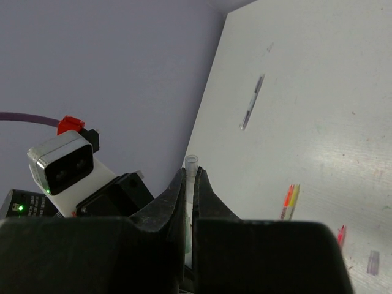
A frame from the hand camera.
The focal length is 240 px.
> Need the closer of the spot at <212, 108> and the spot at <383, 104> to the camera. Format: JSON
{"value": "spot at <383, 104>"}
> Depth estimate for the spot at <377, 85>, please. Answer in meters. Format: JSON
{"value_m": 0.401}
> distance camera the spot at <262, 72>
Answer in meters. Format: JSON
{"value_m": 0.629}
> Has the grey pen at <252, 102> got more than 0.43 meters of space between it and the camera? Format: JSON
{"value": true}
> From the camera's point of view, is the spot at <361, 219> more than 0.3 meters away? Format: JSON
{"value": true}
